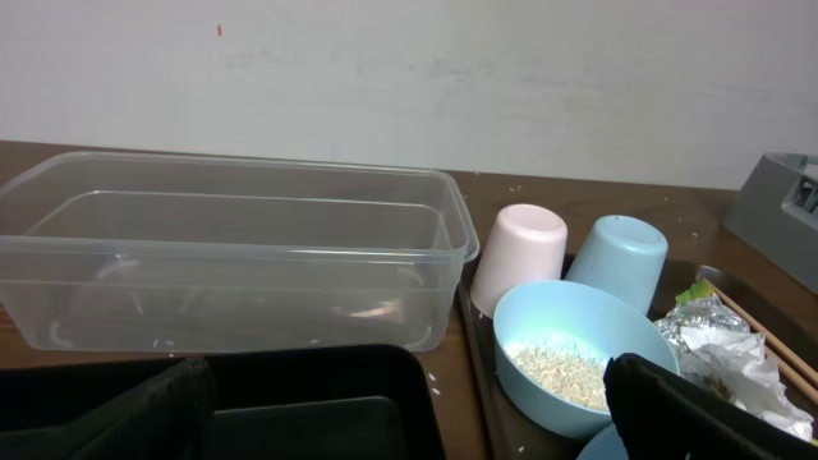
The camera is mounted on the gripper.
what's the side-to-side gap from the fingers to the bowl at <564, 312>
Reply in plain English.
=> Should be 12.0 cm right.
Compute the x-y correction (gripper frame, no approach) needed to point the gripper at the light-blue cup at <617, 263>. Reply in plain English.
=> Go 16.0 cm right and 9.2 cm down.
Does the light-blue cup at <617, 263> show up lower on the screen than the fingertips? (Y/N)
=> N.
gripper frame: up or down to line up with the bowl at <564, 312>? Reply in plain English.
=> It's down.
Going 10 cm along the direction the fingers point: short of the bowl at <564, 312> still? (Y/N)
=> Y
